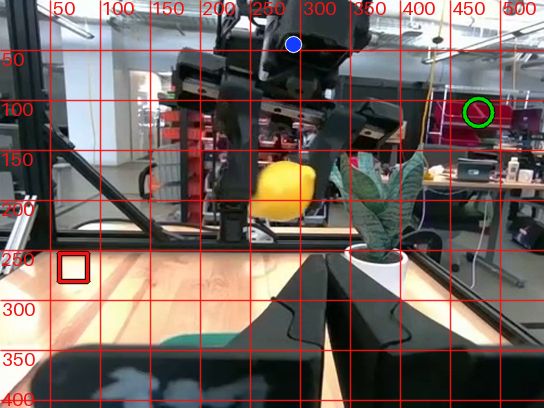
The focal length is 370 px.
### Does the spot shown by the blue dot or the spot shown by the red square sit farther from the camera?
spot shown by the red square

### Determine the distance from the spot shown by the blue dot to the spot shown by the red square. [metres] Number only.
0.57

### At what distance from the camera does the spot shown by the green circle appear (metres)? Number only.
4.33

